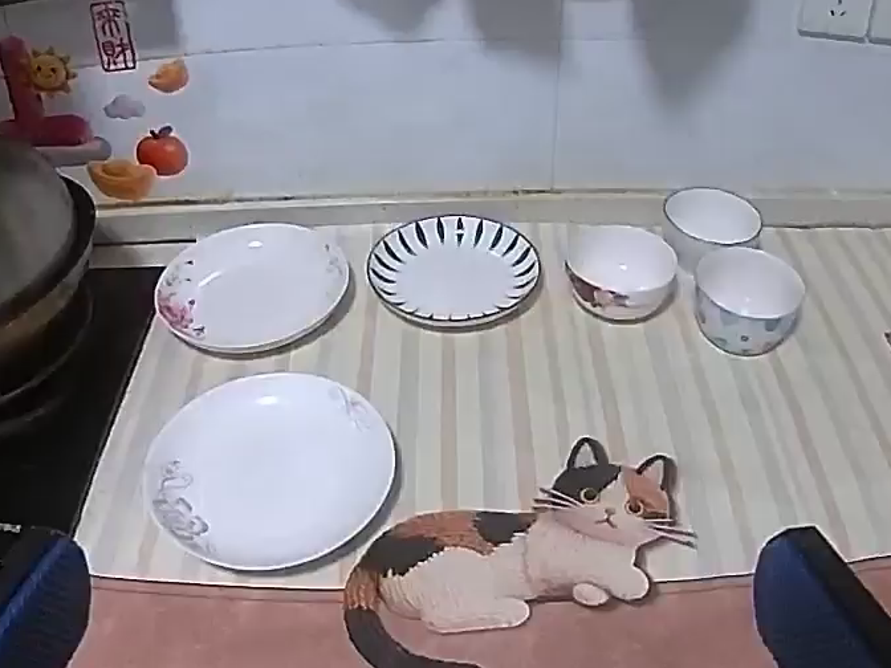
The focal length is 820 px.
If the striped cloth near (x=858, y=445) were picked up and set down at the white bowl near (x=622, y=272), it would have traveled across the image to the left.
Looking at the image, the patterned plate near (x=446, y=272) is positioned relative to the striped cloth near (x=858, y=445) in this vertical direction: up.
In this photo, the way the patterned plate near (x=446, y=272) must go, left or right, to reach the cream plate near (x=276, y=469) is left.
